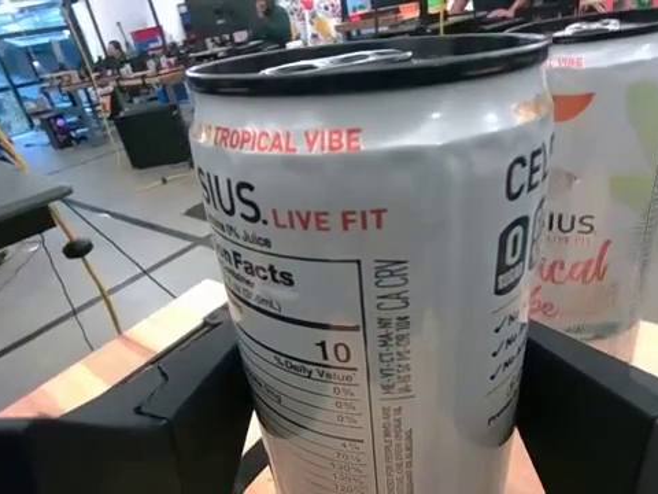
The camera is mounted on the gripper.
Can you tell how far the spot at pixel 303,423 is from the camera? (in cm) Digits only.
7.0
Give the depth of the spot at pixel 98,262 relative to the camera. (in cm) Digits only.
279.5
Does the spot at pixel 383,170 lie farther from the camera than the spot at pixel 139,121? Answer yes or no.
no
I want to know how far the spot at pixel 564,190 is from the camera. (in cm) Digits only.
14.1
